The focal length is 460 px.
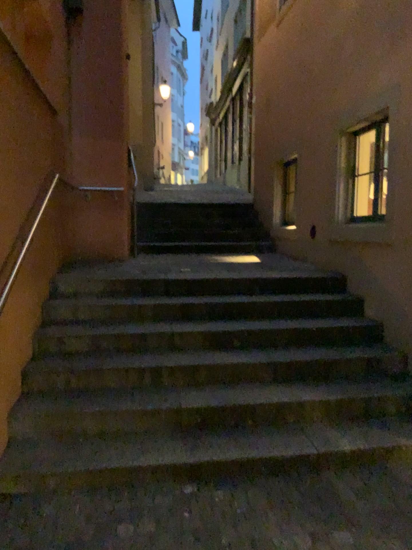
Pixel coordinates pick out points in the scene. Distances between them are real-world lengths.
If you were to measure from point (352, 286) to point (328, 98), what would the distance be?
197 cm

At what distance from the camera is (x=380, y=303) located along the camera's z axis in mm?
3842

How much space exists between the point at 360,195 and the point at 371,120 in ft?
2.27

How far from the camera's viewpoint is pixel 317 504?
2332 mm

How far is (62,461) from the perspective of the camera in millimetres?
2484

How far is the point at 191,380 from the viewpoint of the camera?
3.21m

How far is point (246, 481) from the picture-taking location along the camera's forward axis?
255 centimetres

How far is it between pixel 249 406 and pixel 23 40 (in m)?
3.53

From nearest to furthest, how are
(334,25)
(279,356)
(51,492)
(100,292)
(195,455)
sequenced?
(51,492)
(195,455)
(279,356)
(100,292)
(334,25)

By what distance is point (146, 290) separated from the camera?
4.12m

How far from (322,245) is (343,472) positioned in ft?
9.02

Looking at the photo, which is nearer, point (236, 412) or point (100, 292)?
point (236, 412)

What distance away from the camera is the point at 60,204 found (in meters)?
4.28

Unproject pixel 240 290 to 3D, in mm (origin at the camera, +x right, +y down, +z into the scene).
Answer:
(327, 196, 4262)

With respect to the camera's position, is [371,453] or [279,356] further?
[279,356]

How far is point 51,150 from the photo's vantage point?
4078 millimetres

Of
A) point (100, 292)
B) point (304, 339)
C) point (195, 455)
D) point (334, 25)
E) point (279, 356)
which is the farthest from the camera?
point (334, 25)

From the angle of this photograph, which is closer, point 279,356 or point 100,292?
point 279,356

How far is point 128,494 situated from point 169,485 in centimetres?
22

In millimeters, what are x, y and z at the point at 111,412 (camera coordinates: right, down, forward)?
(-566, 867, 2773)

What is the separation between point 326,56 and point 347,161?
1.18 meters

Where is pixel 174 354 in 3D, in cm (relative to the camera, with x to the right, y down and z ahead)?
(-22, 61, 329)

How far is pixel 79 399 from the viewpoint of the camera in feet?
9.43
